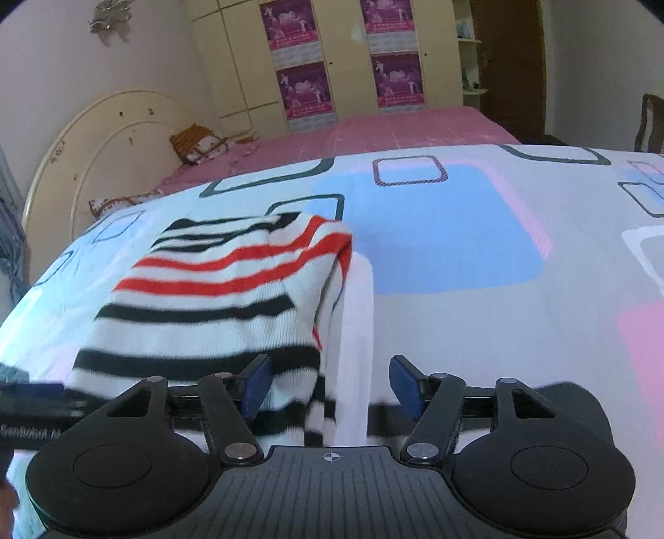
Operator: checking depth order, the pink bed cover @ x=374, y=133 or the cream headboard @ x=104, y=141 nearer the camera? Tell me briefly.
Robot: The cream headboard.
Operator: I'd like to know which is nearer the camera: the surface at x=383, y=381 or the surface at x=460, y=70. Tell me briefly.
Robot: The nearer one is the surface at x=383, y=381.
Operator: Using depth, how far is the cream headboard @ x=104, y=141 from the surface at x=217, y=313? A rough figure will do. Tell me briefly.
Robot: ~1.4m
